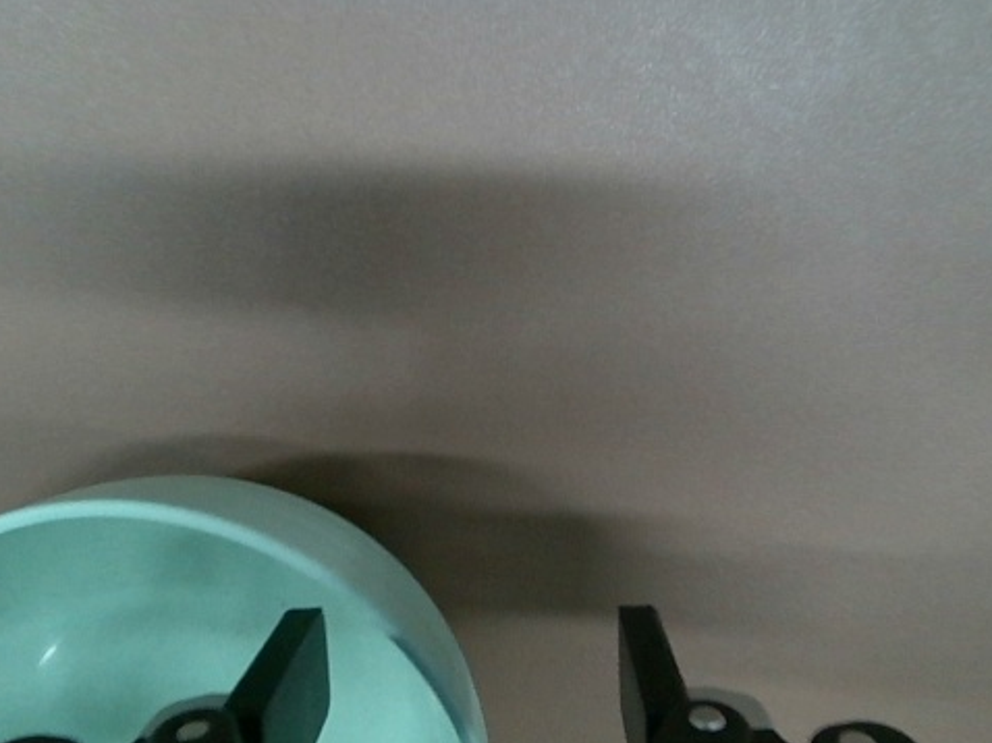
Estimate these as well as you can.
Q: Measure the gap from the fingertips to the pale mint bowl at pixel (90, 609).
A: About 10.8 cm straight-line.
